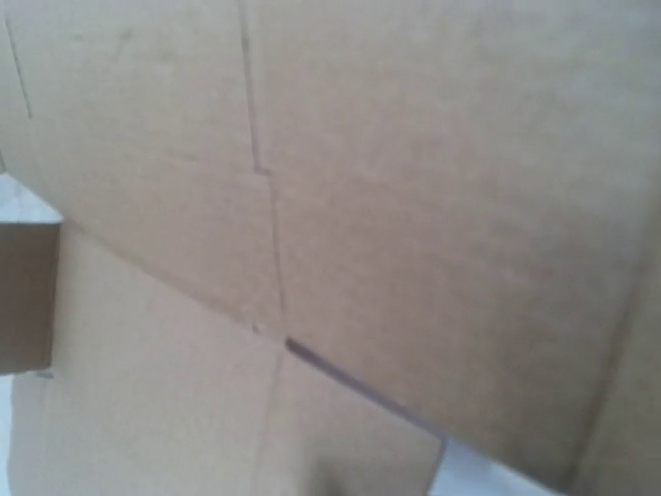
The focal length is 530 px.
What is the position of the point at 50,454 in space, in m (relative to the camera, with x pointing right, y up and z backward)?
(-0.119, -0.089, -0.204)

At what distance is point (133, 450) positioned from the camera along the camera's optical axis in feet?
0.53

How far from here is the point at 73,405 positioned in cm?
18.5

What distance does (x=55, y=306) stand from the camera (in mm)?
190

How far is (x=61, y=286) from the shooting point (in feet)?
0.61

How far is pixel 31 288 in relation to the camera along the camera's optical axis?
0.18m

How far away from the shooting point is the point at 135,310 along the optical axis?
0.15 metres

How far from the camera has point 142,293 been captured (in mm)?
152

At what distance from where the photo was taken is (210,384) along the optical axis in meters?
0.13

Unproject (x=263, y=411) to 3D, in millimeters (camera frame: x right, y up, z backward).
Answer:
(-14, -38, -120)

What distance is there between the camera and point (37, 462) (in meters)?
0.21
